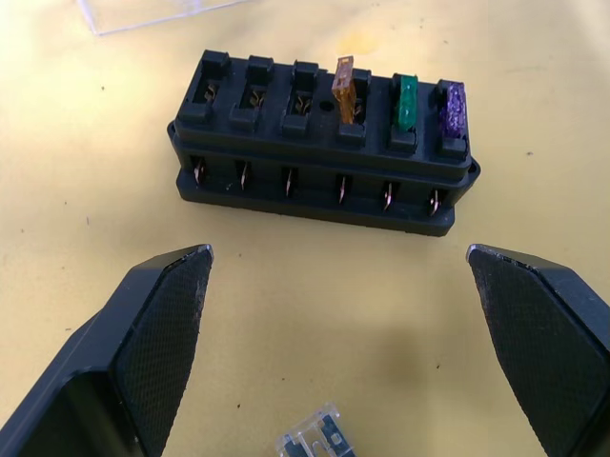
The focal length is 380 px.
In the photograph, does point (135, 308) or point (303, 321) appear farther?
point (303, 321)

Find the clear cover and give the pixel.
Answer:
(144, 12)

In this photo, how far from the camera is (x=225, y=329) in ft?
0.355

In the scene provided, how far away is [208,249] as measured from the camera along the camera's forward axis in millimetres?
97

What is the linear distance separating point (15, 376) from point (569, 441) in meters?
0.128

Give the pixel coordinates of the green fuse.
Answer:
(407, 101)

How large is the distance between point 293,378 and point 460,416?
45 millimetres

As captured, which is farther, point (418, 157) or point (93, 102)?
point (93, 102)

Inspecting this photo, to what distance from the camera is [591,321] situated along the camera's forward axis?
6.3 cm

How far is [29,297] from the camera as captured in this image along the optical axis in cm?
10.9

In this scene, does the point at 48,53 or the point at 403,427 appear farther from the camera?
the point at 48,53

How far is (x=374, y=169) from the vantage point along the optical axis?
4.43 inches

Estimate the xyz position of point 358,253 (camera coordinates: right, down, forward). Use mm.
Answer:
(17, 10, 122)

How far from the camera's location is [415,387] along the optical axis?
4.01 inches

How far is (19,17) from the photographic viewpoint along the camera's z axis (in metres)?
0.166

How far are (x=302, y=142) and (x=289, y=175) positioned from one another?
1.4 centimetres

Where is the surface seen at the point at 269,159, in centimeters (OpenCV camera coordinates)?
(-1.1, -1.9, 11.4)

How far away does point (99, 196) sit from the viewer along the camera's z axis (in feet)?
0.413

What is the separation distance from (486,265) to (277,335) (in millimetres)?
59

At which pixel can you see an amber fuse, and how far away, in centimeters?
(343, 88), 10.8 centimeters
